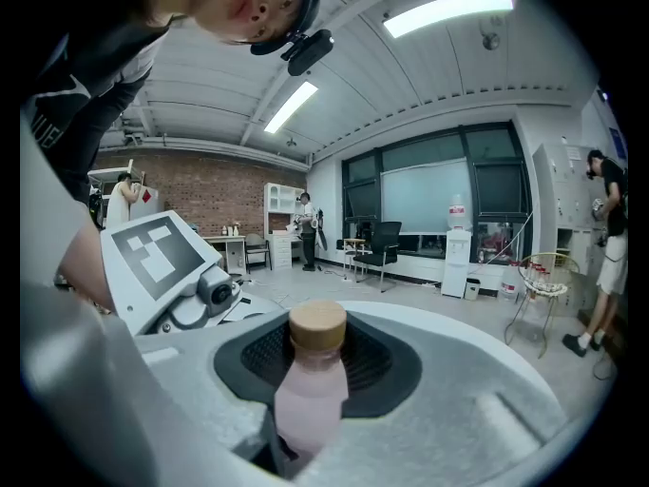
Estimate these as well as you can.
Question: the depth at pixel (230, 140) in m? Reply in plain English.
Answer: It's 2.45 meters away.

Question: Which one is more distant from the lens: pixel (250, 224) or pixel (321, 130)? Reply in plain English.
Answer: That would be pixel (250, 224).

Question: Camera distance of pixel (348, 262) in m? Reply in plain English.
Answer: Approximately 2.97 meters.

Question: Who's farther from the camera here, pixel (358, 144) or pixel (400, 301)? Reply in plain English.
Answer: Pixel (358, 144) is further away.

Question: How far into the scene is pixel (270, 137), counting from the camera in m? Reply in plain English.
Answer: About 2.61 meters.

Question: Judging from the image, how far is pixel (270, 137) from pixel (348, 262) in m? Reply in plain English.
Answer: Best guess: 3.18 meters.

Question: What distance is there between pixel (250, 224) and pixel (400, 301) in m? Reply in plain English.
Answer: Best guess: 3.12 meters.

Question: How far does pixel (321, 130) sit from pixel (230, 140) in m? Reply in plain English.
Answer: Around 1.99 meters, point to point.

